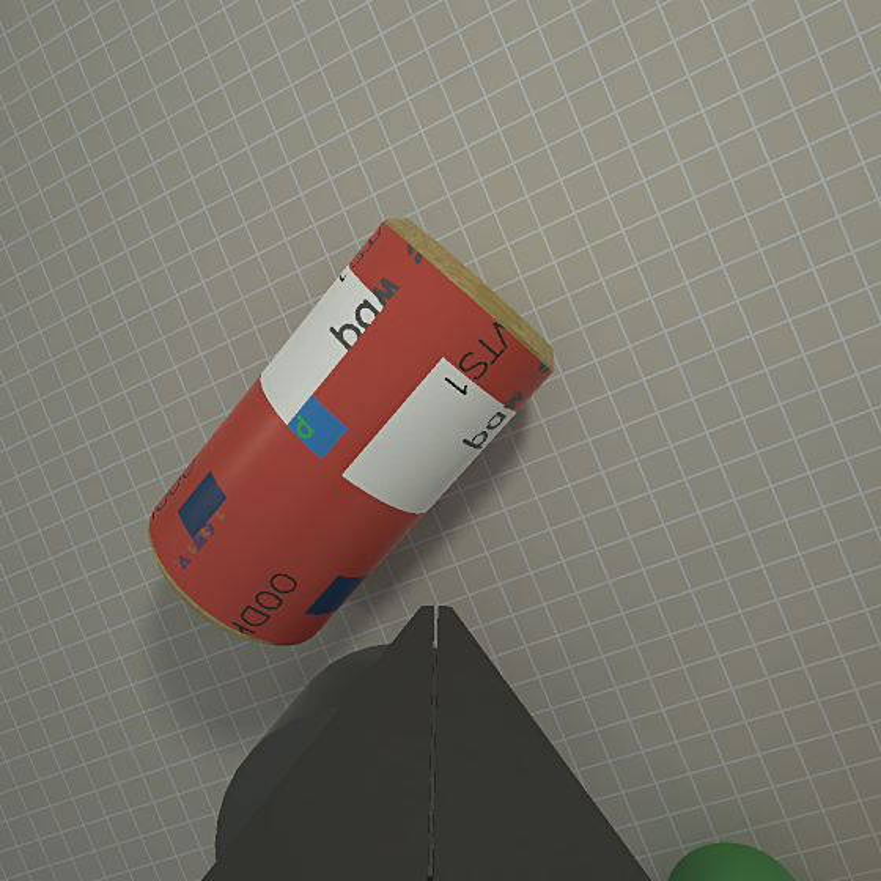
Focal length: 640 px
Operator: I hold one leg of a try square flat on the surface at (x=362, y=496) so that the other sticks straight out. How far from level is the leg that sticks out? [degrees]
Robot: 57 degrees
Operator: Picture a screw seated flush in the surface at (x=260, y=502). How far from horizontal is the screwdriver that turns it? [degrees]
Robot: 89 degrees
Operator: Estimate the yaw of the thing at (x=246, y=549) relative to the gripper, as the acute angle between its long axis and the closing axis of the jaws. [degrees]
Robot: 50 degrees
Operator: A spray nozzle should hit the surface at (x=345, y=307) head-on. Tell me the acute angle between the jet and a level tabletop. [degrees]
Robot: 56 degrees
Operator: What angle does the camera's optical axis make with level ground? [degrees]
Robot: 79 degrees
